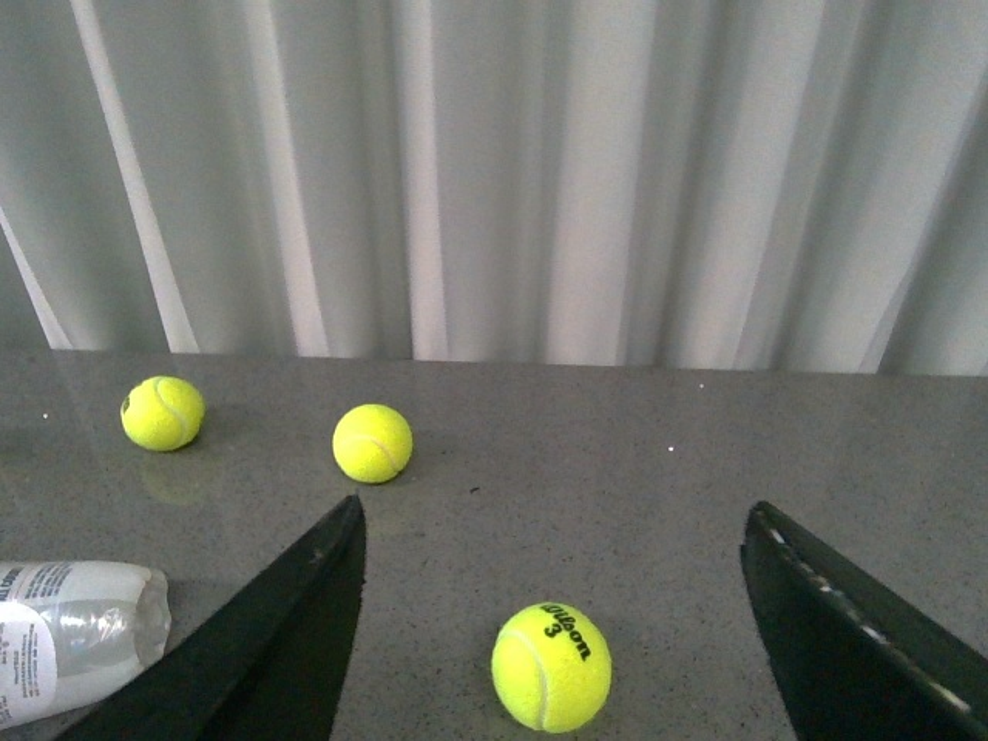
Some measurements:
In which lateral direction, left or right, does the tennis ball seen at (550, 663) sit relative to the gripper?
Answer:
right
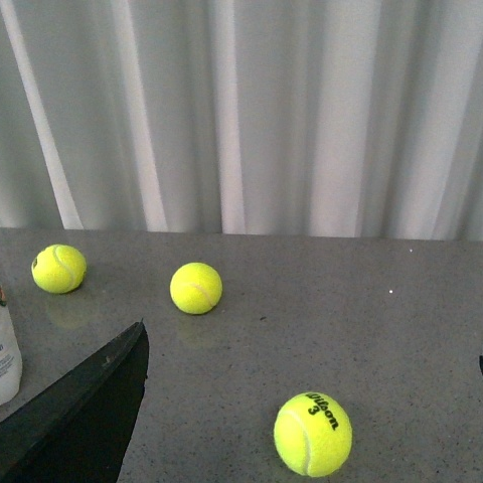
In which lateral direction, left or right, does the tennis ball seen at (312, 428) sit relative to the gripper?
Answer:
right
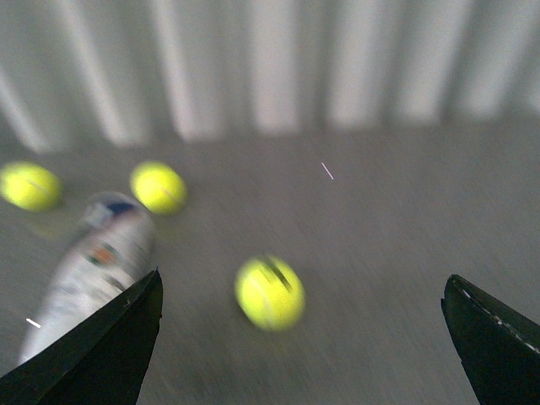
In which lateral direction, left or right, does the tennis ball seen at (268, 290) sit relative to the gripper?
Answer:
left
